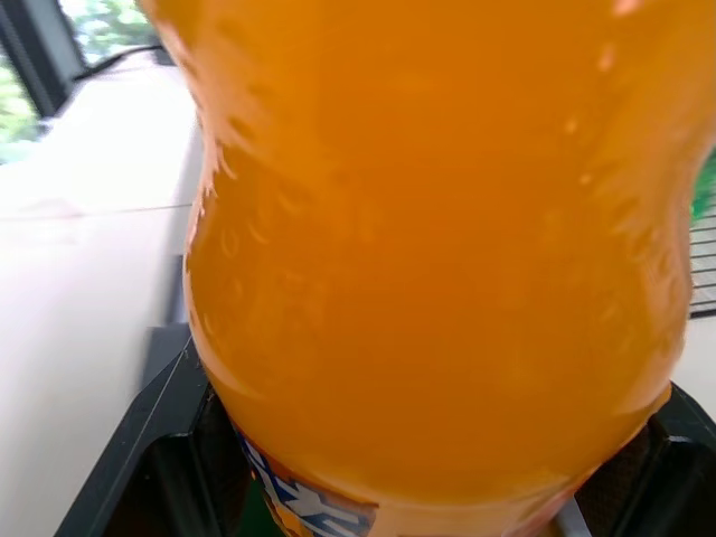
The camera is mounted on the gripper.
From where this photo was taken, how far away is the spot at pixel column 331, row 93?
4.4 cm
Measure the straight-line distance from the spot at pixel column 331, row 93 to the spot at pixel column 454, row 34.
1.3 cm
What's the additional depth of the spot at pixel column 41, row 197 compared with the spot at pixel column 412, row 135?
29.8 cm
